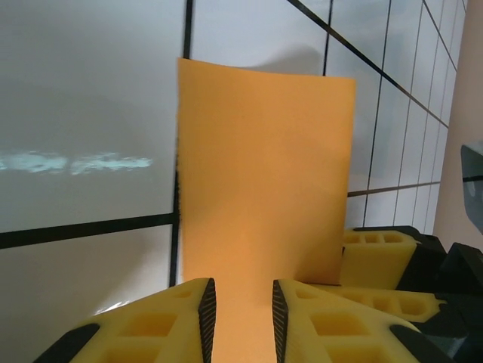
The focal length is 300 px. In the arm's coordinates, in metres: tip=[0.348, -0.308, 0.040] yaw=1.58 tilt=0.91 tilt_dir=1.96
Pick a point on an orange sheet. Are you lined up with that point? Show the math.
Orange sheet: pixel (266, 138)
Going straight down, the gripper lands at: (183, 265)
Error right in the image ≈ 0.045 m
Error up in the image ≈ 0.048 m
Image right, in the arm's axes = (cos(yaw), sin(yaw)) = (cos(1.58), sin(1.58)) = (-0.009, 1.000)
Image up, in the arm's axes = (-sin(yaw), cos(yaw)) = (-1.000, -0.009)
Move = error right × image right + error up × image up = 0.045 × (-0.009, 1.000) + 0.048 × (-1.000, -0.009) = (-0.048, 0.045) m
Target = tip + move = (0.348, -0.308) + (-0.048, 0.045) = (0.300, -0.263) m
Length of the move = √((-0.048)² + 0.045²) = 0.066 m
Lined up (within 0.02 m)? 0.066 ≥ 0.02, so no
